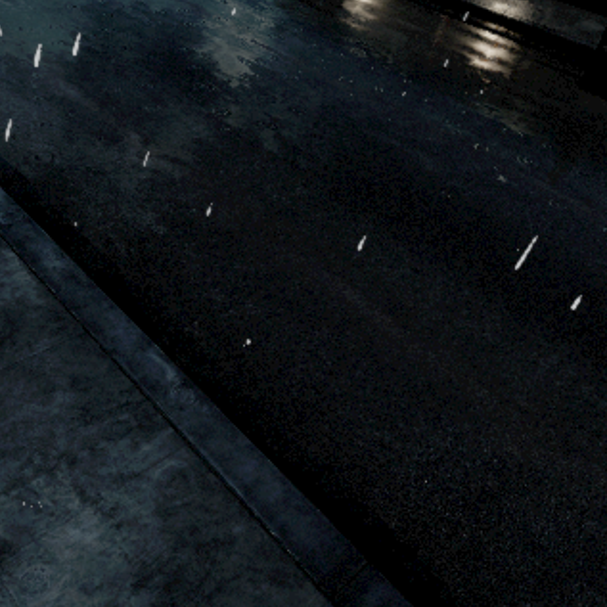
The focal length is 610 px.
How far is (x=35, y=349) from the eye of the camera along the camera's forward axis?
13.9ft

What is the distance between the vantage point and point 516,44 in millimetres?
12622

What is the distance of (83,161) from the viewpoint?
264 inches

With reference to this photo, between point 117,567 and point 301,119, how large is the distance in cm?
659

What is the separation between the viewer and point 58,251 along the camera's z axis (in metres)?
5.04

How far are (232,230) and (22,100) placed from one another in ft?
12.1

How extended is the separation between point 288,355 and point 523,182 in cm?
463

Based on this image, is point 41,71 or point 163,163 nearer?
point 163,163

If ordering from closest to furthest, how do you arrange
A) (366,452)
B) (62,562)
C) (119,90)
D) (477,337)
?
(62,562) → (366,452) → (477,337) → (119,90)

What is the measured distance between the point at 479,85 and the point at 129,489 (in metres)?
9.32

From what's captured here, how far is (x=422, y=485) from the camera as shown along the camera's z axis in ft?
14.0

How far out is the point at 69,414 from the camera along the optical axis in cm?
388

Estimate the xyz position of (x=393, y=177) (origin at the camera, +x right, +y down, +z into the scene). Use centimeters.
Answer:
(108, -155, 758)

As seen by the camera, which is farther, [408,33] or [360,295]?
[408,33]

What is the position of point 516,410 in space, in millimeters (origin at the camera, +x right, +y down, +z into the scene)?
(1661, 846, 4958)

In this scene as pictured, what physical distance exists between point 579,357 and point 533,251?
1.59 meters

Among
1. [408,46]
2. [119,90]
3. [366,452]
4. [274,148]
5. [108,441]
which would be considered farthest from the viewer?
[408,46]

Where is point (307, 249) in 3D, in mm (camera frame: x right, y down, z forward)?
(22, -537, 6139)

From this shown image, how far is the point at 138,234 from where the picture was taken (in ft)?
19.3

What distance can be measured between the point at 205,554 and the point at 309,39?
388 inches

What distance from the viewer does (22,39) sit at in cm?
906

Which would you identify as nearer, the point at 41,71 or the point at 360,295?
the point at 360,295

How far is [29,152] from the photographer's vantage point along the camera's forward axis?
668 cm
